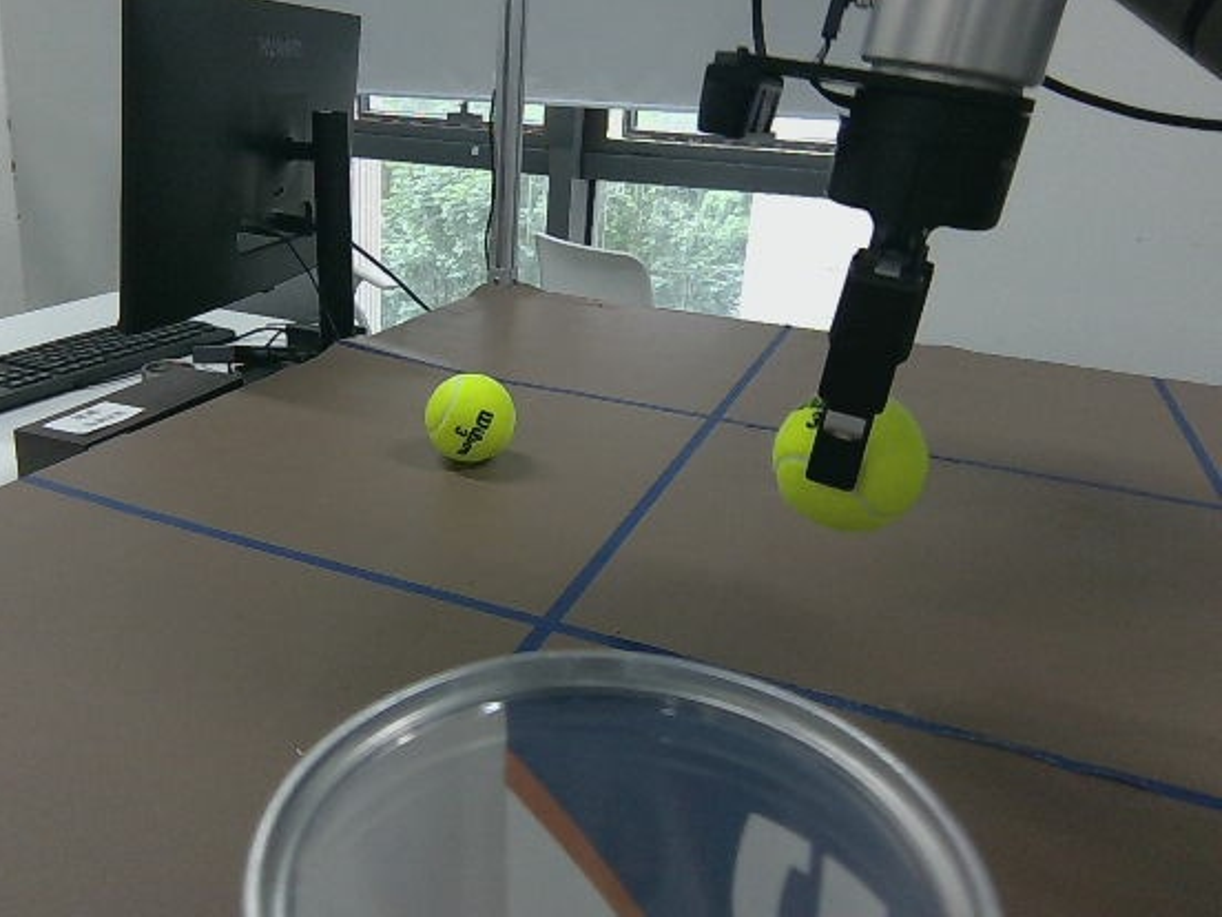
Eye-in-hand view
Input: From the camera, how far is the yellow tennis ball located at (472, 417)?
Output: 75.8 cm
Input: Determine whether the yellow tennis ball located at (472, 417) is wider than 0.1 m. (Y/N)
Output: N
